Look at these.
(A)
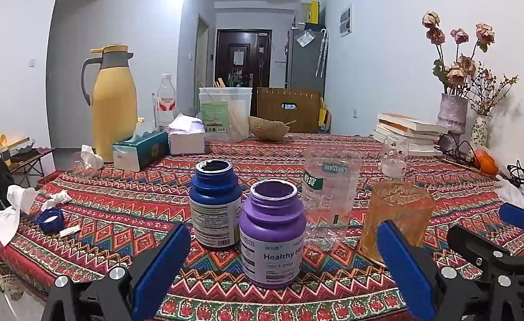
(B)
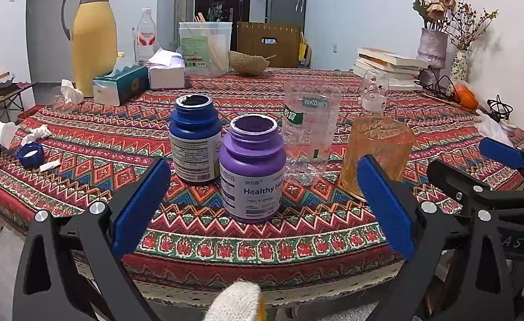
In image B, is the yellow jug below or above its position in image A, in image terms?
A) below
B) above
B) above
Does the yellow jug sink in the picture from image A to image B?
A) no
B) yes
A) no
